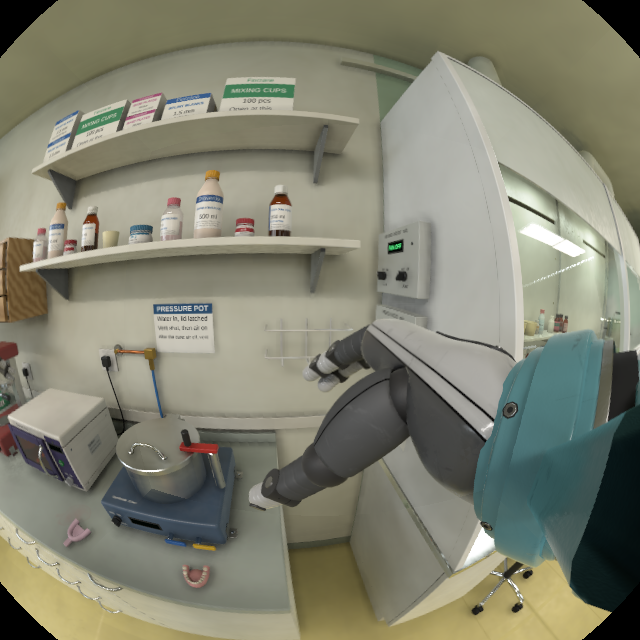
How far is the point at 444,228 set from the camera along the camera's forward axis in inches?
18.19

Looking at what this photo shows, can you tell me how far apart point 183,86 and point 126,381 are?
113.8cm

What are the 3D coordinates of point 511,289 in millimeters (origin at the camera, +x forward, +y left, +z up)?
(302, -293, 47)

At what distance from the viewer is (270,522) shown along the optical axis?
0.47 meters

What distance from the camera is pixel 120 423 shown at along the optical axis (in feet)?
2.30

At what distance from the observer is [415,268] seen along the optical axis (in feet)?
1.74

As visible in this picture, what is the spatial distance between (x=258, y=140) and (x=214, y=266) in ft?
1.35

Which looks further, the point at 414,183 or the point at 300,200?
the point at 300,200

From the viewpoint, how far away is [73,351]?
0.64 meters

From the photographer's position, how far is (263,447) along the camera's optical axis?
2.564ft

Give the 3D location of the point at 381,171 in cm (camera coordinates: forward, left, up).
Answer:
(73.5, -21.1, 51.0)

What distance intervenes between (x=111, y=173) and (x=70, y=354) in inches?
28.25

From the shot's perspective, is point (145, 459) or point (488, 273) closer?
point (488, 273)

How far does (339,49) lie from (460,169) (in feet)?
2.93

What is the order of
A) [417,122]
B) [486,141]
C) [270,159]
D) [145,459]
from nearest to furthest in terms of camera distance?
[486,141]
[145,459]
[417,122]
[270,159]

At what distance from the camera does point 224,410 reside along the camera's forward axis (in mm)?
786

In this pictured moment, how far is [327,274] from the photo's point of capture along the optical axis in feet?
2.52

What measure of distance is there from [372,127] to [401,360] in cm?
94.9

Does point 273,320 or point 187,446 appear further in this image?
point 273,320

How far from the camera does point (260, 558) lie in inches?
14.04

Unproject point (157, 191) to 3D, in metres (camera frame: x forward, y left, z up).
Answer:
(0.620, 0.533, 0.421)

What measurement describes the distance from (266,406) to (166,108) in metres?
1.00

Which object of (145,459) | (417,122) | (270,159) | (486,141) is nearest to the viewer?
(486,141)
